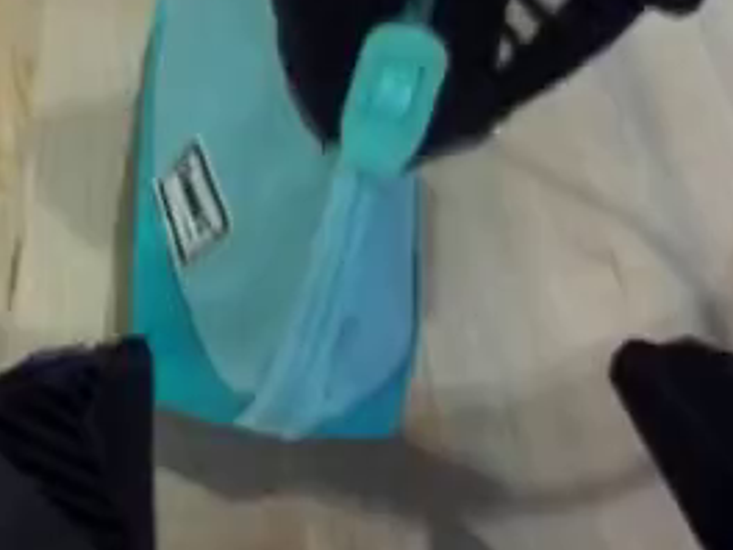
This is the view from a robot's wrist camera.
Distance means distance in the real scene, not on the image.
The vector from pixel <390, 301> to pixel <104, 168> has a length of 15.2 cm.
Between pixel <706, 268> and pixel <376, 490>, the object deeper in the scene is pixel <706, 268>.
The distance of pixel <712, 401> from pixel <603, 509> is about 16.4 cm.
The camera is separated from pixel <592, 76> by 44.5 cm.
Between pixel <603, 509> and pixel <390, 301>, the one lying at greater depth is pixel <603, 509>.
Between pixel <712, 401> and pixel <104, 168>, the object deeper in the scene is pixel <104, 168>.
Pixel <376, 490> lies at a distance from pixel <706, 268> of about 16.1 cm.
